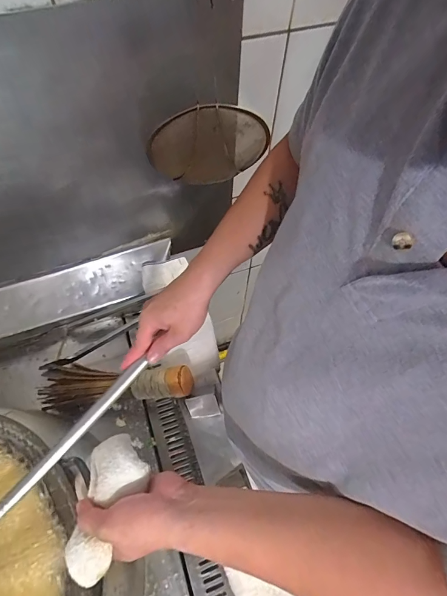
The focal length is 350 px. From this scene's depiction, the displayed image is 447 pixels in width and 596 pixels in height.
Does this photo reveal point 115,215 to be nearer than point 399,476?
No

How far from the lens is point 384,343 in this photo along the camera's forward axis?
0.236 metres

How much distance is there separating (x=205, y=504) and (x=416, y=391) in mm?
232

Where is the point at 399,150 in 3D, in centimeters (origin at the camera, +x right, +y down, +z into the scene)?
(10.2, -8.5, 20.1)

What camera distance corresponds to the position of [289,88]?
55.8 cm

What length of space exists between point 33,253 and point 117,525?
0.519 meters

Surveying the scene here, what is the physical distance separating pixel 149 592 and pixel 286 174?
25.79 inches

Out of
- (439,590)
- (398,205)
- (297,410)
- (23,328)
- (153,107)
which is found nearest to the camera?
(398,205)

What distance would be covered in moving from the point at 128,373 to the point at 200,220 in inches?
16.00

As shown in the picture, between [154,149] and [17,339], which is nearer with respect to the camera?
[154,149]

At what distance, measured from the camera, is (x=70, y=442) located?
43.5 cm

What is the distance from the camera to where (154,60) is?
18.08 inches

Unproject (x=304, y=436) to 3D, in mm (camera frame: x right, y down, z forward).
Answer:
(77, 132, 336)

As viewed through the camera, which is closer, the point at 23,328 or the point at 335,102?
the point at 335,102

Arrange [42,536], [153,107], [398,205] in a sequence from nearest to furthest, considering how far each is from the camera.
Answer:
[398,205]
[42,536]
[153,107]

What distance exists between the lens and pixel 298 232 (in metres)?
0.301

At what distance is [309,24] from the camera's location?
0.492m

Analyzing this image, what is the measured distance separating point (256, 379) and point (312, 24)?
0.497 m

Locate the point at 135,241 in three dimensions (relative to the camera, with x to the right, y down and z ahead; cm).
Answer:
(-18.6, -11.9, 73.9)

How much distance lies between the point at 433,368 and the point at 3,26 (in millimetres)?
507

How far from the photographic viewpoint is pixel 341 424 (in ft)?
0.961

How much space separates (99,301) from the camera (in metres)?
0.737

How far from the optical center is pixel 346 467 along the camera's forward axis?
305 millimetres
